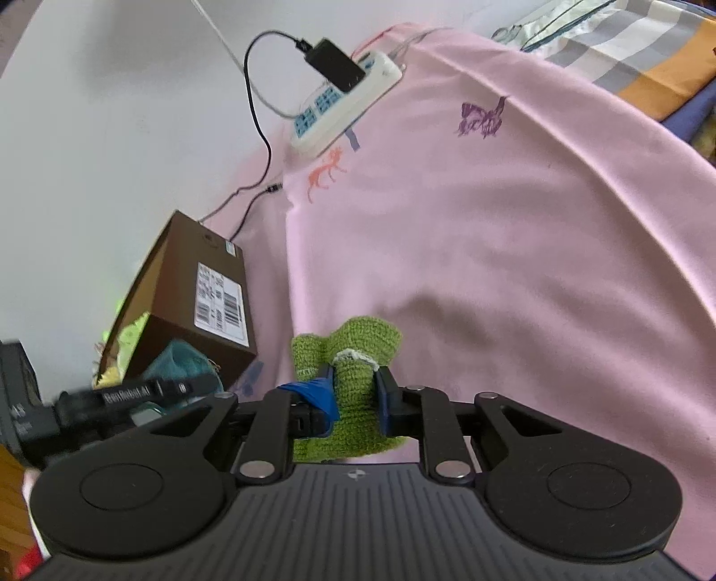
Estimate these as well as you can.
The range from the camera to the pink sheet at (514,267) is 6.8 inches.
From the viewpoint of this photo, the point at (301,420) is 3.7 inches away.
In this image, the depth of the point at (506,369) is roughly 6.1 inches.
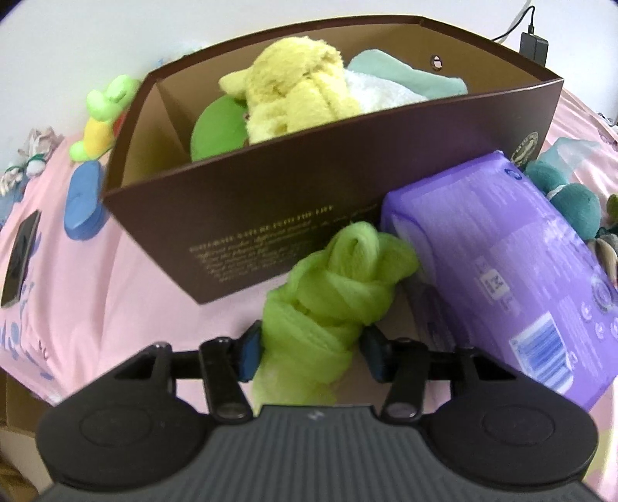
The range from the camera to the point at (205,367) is 3.1 inches.
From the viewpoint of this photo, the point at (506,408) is 2.1 inches away.
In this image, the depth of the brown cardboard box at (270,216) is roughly 5.2 inches.
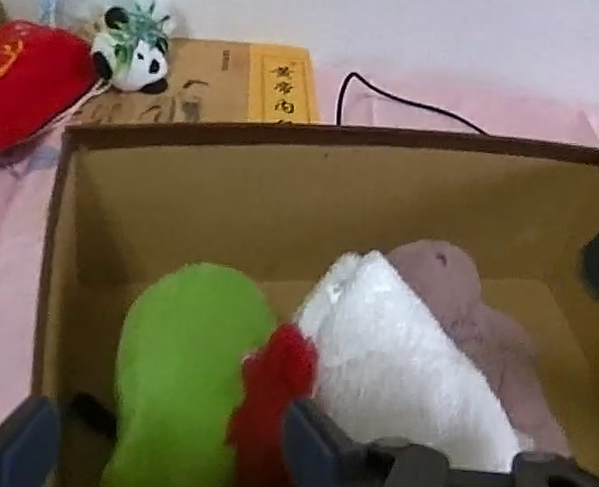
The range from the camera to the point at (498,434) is 9.4 inches.
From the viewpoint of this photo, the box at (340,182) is 14.2 inches away.
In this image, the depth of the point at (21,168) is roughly 18.2 inches.
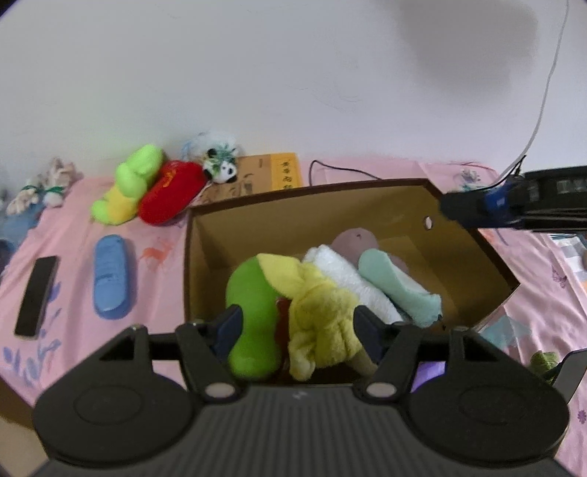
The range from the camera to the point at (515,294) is 13.0 inches.
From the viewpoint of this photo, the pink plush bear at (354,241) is 13.2 inches away.
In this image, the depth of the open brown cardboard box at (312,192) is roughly 12.8 inches.
